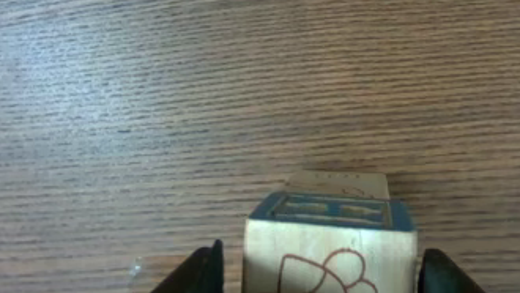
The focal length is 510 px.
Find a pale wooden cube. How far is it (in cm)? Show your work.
Location: (330, 243)
Edge pixels: (242, 280), (415, 287)
Size in pixels = sqrt((415 - 242)^2 + (287 - 280)^2) = 173 px
Real size: about 3.0 cm
Distance from the camera = focal length * real size / size in pixels = 510 * 3.0 / 173 = 8.8 cm
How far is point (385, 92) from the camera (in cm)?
18.0
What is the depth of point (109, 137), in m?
0.189
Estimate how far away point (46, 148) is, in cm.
19.2
